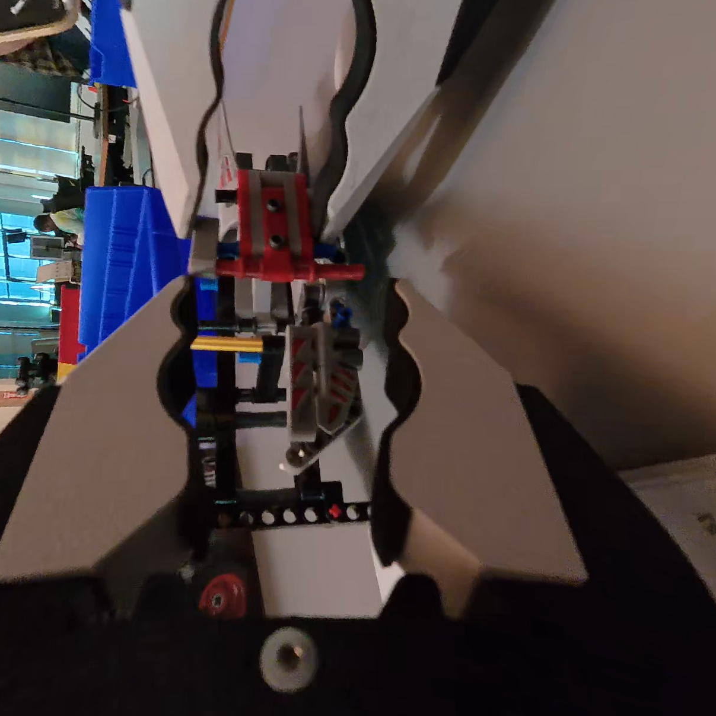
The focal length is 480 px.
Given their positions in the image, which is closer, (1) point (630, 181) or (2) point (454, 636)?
(2) point (454, 636)

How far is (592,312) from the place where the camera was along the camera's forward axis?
4.81 inches

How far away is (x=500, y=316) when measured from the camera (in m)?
0.144

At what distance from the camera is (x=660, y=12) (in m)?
0.109

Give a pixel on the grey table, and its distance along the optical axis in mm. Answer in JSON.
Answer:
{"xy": [678, 193], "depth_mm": 107}

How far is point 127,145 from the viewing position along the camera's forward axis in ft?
10.220

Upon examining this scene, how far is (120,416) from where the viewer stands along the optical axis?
0.081 metres

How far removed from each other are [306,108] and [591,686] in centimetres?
26.4

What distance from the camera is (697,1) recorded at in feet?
0.338

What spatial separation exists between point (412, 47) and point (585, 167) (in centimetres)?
5.2

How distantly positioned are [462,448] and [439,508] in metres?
0.014

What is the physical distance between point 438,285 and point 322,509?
0.294 feet

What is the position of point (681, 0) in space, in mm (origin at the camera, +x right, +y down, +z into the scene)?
(65, -74, 105)

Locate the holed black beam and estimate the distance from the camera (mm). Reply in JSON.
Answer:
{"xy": [296, 514], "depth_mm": 174}

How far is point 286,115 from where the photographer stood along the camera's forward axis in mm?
274

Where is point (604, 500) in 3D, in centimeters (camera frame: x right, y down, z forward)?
(3.6, 2.1, 7.9)

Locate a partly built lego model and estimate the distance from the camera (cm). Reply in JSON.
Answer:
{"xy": [272, 353], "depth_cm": 16.1}

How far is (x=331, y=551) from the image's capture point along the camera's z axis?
22.8 cm

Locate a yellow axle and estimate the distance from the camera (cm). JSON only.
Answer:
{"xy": [226, 344], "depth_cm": 15.6}
